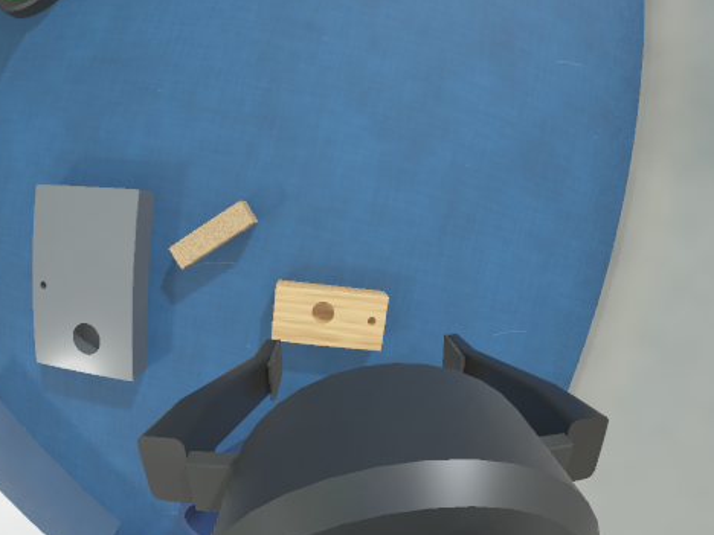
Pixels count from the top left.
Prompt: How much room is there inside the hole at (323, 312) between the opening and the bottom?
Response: 10 mm

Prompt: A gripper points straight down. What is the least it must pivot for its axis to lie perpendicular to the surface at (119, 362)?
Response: 0 deg

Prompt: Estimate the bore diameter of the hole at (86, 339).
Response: 23 mm

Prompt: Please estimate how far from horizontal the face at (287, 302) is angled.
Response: 0 deg

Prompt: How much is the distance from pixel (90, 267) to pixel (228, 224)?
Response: 101 mm

